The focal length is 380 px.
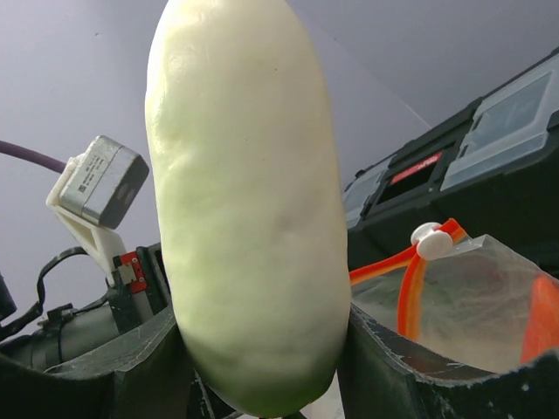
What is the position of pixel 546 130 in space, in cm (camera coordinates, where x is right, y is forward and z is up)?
(20.0, 28.6, 5.9)

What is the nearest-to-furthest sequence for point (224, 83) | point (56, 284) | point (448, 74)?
point (224, 83), point (56, 284), point (448, 74)

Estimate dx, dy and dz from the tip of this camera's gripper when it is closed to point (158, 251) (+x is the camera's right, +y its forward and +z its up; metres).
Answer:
(-0.060, 0.059, 0.015)

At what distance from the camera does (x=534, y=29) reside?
49.7cm

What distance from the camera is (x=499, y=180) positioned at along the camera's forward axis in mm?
303

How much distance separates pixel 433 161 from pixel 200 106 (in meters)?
0.397

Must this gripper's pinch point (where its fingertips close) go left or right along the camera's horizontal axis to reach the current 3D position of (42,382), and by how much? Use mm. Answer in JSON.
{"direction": "left", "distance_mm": 23}

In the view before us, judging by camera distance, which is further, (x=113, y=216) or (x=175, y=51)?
(x=113, y=216)

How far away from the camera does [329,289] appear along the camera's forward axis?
0.331 feet

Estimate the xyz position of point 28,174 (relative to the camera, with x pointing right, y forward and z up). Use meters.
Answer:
(-0.373, 0.551, 0.053)

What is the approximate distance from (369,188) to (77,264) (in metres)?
0.440

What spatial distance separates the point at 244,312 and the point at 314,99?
56 mm

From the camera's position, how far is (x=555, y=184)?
0.897 feet

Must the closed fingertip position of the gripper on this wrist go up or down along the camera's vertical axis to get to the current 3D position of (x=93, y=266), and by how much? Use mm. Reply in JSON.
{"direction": "down", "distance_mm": 46}

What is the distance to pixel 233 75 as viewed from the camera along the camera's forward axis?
0.288 ft

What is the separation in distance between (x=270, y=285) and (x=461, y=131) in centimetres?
39.8

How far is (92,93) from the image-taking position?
0.593m

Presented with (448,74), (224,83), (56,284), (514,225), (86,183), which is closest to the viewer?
(224,83)

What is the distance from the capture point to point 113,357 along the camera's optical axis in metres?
0.080

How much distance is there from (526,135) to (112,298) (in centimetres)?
32.0

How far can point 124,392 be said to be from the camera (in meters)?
0.068

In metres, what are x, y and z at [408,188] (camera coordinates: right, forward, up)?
(0.151, 0.448, 0.024)

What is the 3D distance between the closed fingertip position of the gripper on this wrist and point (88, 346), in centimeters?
10.5

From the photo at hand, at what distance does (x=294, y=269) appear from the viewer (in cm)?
9.5

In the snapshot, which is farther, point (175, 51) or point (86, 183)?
point (86, 183)

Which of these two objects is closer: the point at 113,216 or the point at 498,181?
the point at 113,216

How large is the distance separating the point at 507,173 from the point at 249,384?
0.916 feet
